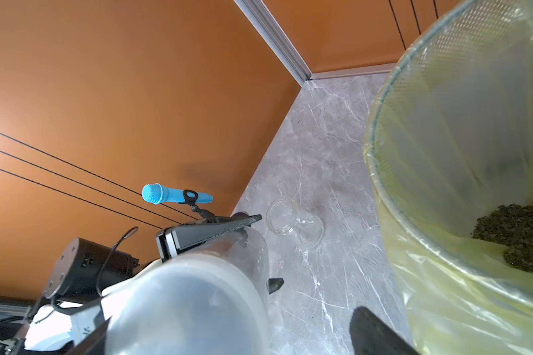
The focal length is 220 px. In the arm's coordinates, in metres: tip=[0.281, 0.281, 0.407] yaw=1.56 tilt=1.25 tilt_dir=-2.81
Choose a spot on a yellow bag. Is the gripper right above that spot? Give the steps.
Yellow bag: pixel (447, 308)
Spot straight below the gripper: (243, 319)
Error right in the picture ≈ 0.059 m
Error up in the picture ≈ 0.013 m
Picture right, in the arm's axes = (cos(yaw), sin(yaw)) = (cos(1.56), sin(1.56)) = (0.011, 1.000)
Picture up, in the arm's axes = (-sin(yaw), cos(yaw)) = (-1.000, 0.011)
Move = error right × picture right + error up × picture up = 0.059 × (0.011, 1.000) + 0.013 × (-1.000, 0.011) = (-0.012, 0.059) m
New position = tip + move = (0.281, 0.281) + (-0.012, 0.059) = (0.269, 0.340) m
Length of the move = √((-0.012)² + 0.059²) = 0.060 m
Lined up (within 0.02 m)? 0.060 ≥ 0.02, so no
